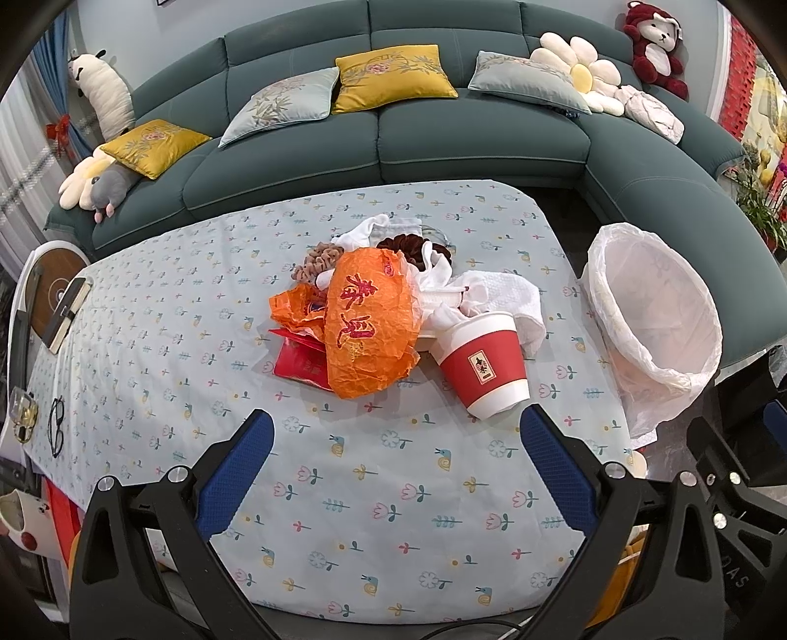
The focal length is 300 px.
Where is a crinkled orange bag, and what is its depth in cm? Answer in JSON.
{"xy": [373, 316], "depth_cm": 24.9}
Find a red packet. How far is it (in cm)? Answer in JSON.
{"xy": [301, 361], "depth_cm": 30.2}
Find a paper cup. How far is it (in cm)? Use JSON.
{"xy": [479, 354], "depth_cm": 25.3}
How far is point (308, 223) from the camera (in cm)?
44.8
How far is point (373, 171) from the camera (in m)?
0.821
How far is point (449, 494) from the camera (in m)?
0.225
